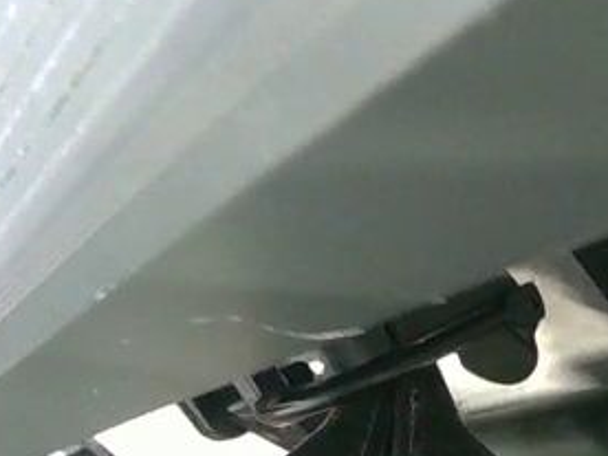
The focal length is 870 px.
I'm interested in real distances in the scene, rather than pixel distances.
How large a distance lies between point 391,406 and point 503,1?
8.7 centimetres

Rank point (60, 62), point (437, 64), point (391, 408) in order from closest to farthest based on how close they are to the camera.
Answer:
1. point (437, 64)
2. point (60, 62)
3. point (391, 408)

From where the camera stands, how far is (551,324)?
16.6 cm

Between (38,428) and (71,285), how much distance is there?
0.05 m

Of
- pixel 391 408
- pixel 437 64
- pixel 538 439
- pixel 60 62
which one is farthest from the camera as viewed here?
pixel 538 439

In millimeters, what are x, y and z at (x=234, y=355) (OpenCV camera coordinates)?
(-6, 11, 74)

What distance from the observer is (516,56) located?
0.114 feet

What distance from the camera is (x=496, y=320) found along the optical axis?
131mm

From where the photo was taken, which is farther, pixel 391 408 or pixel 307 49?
pixel 391 408

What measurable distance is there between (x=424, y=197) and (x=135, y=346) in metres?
0.04

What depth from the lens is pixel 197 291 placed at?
0.209ft

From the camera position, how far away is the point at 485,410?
17.0cm

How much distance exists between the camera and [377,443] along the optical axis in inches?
3.88

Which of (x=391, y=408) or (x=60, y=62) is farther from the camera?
(x=391, y=408)

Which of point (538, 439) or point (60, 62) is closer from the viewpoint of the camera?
point (60, 62)

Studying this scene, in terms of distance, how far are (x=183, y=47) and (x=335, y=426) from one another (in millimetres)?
67

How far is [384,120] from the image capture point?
4.1 centimetres

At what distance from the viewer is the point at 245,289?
6.1 cm

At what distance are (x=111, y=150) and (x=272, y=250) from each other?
1.3cm

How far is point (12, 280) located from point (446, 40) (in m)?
0.06

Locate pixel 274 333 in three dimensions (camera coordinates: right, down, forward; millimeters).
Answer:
(-2, 8, 67)

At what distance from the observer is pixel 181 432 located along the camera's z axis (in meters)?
0.32

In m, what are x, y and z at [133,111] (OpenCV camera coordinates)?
(-0.010, -0.007, 0.056)
